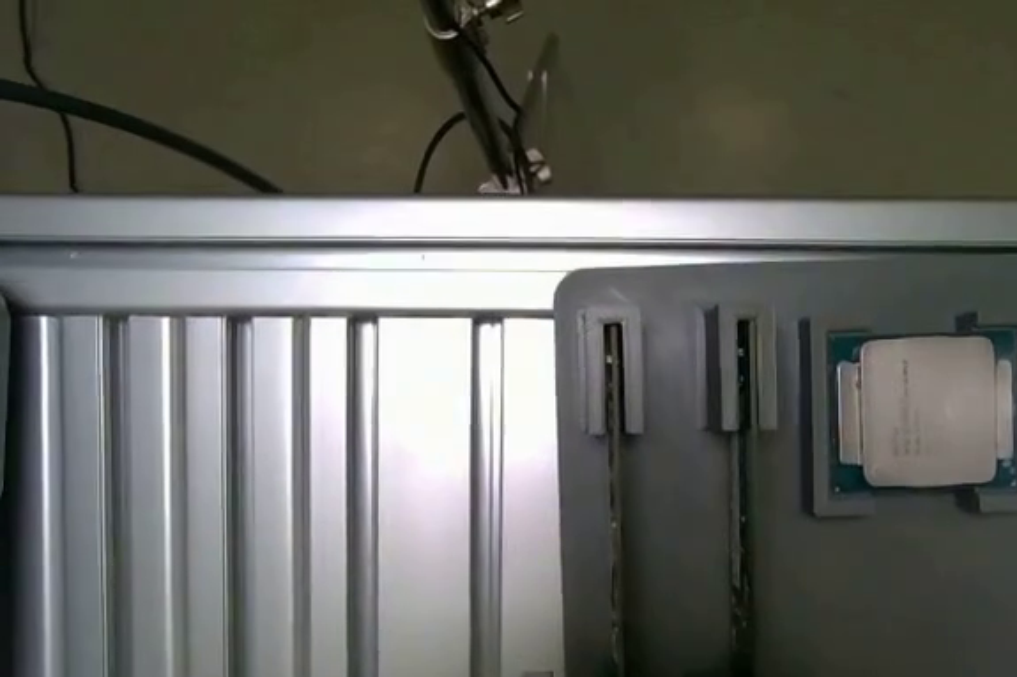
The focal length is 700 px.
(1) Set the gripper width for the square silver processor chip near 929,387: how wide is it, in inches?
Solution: approximately 1.5 inches
